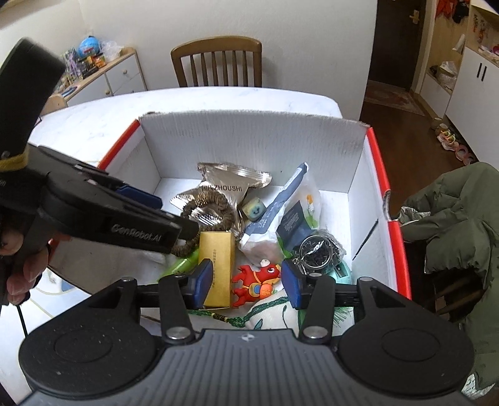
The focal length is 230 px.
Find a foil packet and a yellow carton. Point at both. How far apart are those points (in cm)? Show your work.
Foil packet: pixel (231, 179), depth ≈ 26.6 cm
Yellow carton: pixel (217, 245), depth ≈ 21.1 cm
Offset in the image plane ≈ 6.8 cm
Depth offset = 26.6 − 21.1 = 5.5 cm
Straight-line distance = √(offset in the image plane² + depth offset²) = √(6.8² + 5.5²) = 8.7 cm
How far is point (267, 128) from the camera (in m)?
0.247
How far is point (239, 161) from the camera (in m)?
0.291
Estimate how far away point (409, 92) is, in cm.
210.0
